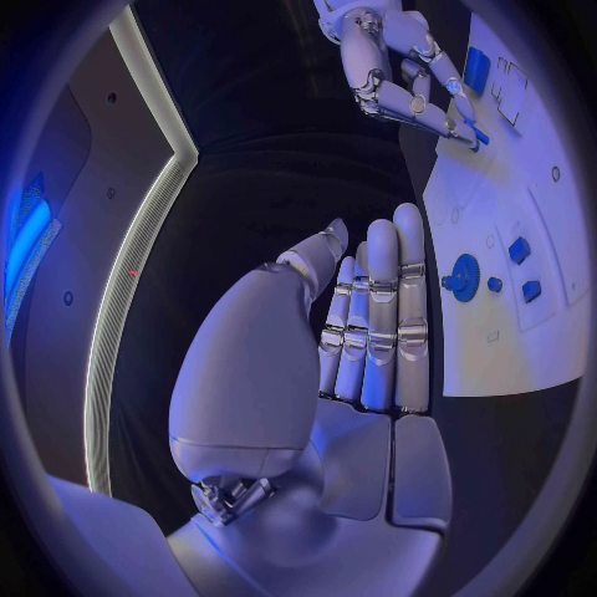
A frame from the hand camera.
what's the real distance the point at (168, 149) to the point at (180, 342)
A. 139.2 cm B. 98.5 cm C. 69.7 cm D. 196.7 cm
A
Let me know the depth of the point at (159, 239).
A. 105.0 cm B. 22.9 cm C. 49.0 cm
A
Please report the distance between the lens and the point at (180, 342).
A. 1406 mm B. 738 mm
B
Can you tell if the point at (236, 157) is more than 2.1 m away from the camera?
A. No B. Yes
A
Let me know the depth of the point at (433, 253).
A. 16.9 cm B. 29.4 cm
B
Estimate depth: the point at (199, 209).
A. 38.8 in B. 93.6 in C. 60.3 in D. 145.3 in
A
